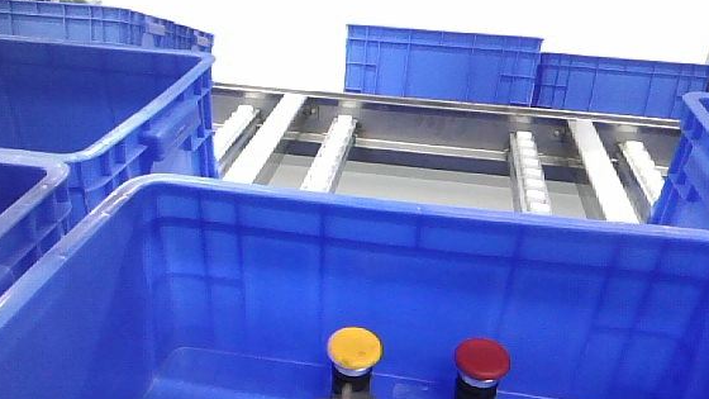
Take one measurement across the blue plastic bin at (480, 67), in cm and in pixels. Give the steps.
True size ≈ 37.0 cm
Edge pixels: (346, 58), (536, 72)
Apparent size = √((536 − 346)² + (72 − 58)²) = 191 px
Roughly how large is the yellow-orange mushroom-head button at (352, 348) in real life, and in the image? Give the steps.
True size ≈ 3.7 cm
Edge pixels: (328, 348), (381, 348)
Apparent size = 381 − 328 = 53 px
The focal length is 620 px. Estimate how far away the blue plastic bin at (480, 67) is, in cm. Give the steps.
Depth = focal length × true size ÷ apparent size = 620 × 37.0 ÷ 191 = 120.1 cm
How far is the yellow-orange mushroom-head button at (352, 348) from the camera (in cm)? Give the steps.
Depth = focal length × true size ÷ apparent size = 620 × 3.7 ÷ 53 = 43.3 cm
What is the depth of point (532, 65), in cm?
118.8
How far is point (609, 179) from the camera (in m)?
0.801
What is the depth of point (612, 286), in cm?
42.5
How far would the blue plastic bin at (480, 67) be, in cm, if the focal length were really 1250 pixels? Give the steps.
Depth = focal length × true size ÷ apparent size = 1250 × 37.0 ÷ 191 = 242.1 cm
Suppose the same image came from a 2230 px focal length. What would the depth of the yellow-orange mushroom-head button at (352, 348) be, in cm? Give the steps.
Depth = focal length × true size ÷ apparent size = 2230 × 3.7 ÷ 53 = 155.7 cm
